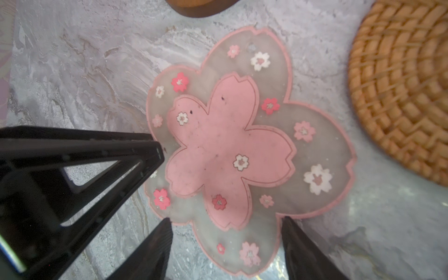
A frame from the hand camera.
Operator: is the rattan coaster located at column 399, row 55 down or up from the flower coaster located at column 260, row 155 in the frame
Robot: Up
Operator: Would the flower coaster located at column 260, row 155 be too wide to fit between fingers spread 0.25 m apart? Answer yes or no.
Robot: No
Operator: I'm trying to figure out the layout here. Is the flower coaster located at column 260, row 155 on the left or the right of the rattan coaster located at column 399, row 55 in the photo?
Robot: Left
